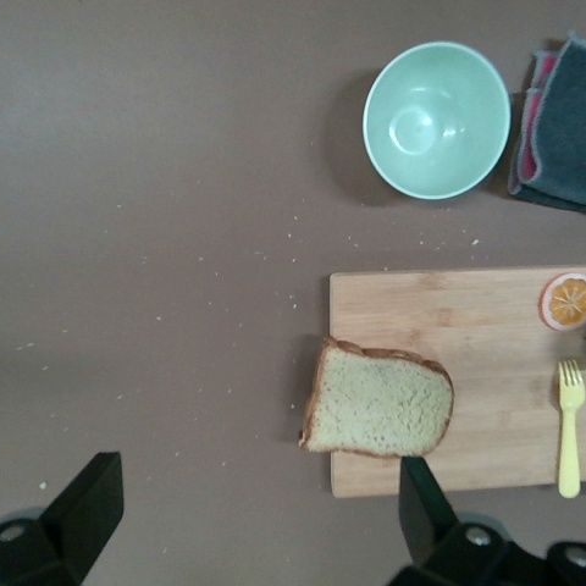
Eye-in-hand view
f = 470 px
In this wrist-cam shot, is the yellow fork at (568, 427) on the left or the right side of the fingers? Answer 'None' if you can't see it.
right
